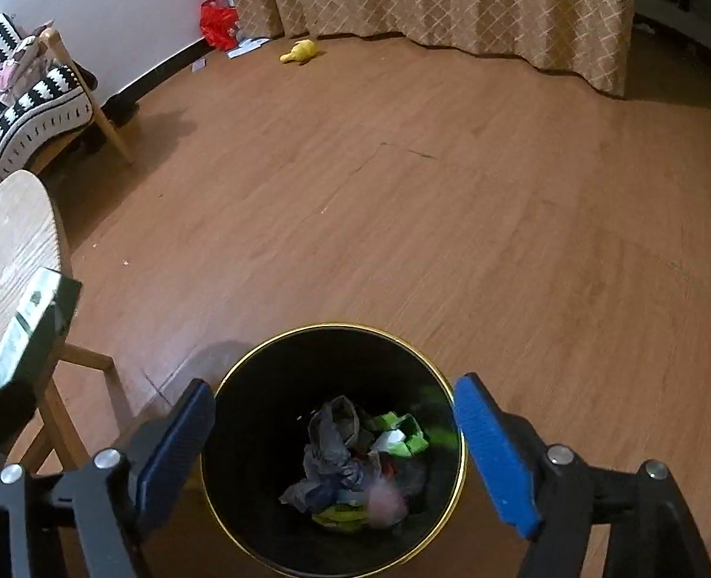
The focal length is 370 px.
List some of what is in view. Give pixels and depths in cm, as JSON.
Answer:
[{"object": "red bag", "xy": [219, 23], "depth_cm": 158.9}, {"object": "pack", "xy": [32, 320], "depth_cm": 10.9}, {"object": "yellow toy", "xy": [299, 52], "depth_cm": 132.3}]

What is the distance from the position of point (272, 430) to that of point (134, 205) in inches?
35.49

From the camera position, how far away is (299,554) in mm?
294

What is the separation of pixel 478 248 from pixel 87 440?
895mm

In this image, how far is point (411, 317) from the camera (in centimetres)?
62.9

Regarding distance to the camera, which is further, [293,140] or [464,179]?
[293,140]

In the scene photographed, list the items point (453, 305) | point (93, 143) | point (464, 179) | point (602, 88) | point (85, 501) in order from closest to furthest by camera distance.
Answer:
point (85, 501), point (453, 305), point (464, 179), point (602, 88), point (93, 143)

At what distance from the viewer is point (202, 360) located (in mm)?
642

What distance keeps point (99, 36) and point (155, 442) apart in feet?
7.004

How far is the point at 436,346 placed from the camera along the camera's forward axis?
1.944ft

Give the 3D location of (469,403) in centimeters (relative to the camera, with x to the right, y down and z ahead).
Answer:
(3.5, 3.5, 10.6)

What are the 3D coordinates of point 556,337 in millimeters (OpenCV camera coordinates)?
(345, 83, 562)

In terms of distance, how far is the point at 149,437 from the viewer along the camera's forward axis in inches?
3.10

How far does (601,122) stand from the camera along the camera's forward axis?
0.865 meters

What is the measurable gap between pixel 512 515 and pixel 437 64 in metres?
1.424

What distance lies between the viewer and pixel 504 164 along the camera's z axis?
0.806 meters

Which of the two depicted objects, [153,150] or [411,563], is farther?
[153,150]

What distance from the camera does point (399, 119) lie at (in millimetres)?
972
